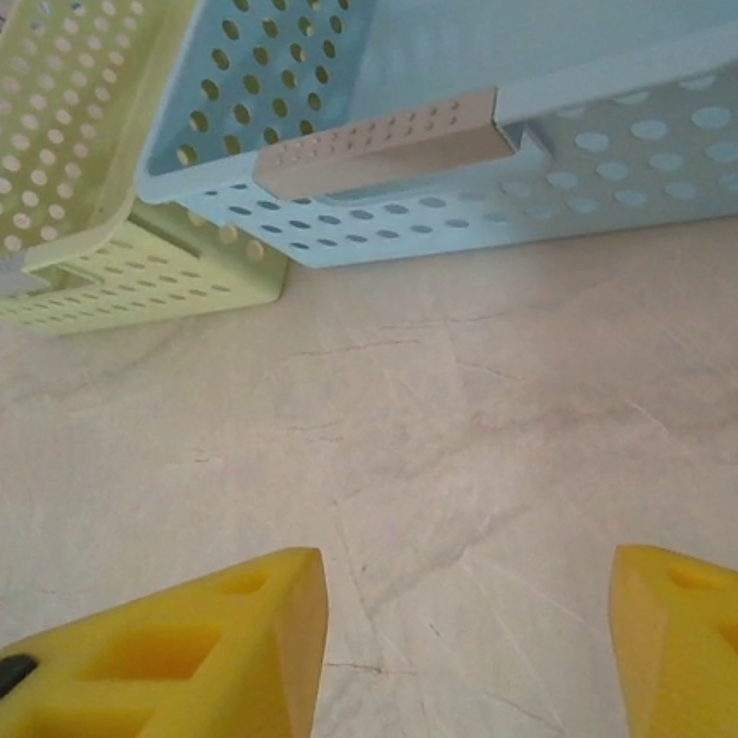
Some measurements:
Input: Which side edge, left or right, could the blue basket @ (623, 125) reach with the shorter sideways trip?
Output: Right.
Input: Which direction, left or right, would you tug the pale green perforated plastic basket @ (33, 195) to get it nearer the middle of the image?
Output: Right.
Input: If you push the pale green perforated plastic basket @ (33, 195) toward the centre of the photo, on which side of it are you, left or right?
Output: Left.
